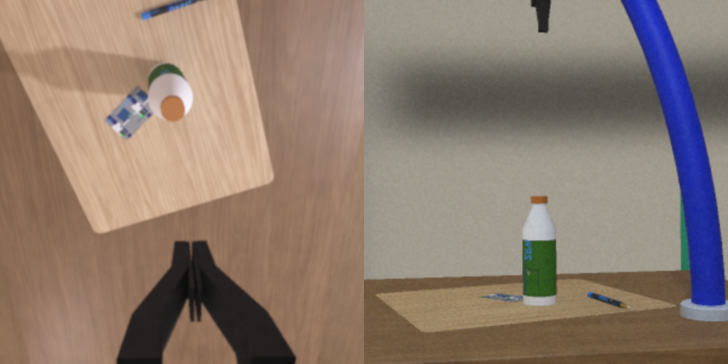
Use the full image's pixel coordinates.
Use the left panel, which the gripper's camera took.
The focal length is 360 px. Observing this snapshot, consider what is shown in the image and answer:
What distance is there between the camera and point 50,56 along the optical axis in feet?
1.89

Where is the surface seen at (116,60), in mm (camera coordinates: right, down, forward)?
(-106, -199, 588)

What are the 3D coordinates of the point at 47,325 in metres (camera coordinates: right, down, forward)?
(-0.312, 0.332, 0.829)

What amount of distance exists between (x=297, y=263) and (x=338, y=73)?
39.8 cm

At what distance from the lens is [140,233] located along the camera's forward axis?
74.0 cm

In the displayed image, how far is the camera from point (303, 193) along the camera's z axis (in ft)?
2.39

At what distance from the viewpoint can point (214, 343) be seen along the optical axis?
2.937 feet

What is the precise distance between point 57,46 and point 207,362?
0.80m

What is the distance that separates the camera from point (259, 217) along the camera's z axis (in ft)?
2.45

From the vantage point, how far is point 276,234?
768 millimetres

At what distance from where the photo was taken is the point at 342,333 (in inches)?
83.97

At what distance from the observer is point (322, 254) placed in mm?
800

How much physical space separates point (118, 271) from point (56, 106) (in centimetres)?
36.9
